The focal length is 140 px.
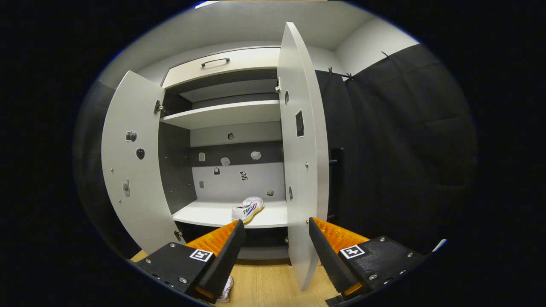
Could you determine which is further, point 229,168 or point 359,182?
point 359,182

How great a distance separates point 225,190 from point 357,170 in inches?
35.36

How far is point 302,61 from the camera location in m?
0.137

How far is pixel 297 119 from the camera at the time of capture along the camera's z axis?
0.202 meters

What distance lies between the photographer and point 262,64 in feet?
1.298

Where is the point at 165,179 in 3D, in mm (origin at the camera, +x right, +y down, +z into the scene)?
(-435, 103, 407)

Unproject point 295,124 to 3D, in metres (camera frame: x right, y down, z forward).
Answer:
(0.035, -0.061, 0.217)

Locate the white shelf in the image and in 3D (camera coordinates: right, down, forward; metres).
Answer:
(205, 212), at (-0.287, 0.265, 0.471)

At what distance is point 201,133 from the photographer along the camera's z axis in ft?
2.120

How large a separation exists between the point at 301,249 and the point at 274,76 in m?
0.640

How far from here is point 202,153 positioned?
648 mm

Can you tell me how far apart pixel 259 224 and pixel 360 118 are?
1.025 metres

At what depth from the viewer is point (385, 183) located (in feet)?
2.139

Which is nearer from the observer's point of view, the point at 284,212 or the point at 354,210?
the point at 284,212

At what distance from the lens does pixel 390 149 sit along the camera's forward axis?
0.624 metres

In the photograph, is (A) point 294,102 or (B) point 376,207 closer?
(A) point 294,102

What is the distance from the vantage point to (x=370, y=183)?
0.782 metres

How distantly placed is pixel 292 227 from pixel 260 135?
50.7 cm
